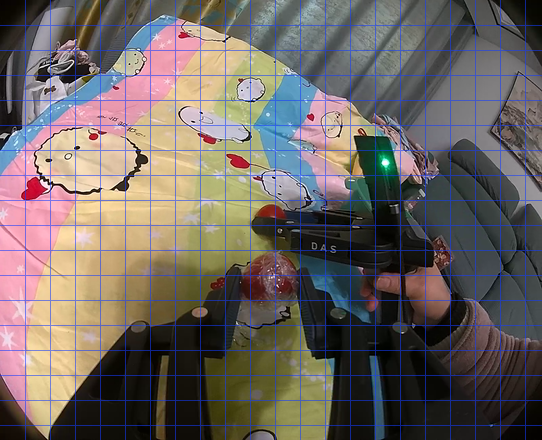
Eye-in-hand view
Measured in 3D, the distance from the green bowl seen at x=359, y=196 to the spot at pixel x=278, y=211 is 14.3 centimetres.
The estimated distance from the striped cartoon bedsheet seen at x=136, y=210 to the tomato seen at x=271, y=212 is 14.3 centimetres.
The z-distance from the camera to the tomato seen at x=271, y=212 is 23.2 centimetres.
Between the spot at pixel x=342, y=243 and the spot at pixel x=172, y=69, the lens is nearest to the spot at pixel x=342, y=243.
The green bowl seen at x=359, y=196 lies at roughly 29.9 centimetres from the camera.
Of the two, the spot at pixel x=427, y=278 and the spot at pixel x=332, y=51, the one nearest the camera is the spot at pixel x=427, y=278.
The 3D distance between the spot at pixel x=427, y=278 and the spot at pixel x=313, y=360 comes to 12.3 centimetres.
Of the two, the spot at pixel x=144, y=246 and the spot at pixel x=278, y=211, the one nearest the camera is the spot at pixel x=144, y=246.
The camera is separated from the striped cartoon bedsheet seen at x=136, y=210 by 16.4 centimetres.
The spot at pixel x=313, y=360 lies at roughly 14.7 centimetres from the camera.
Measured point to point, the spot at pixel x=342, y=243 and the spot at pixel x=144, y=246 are 15.8 centimetres apart.
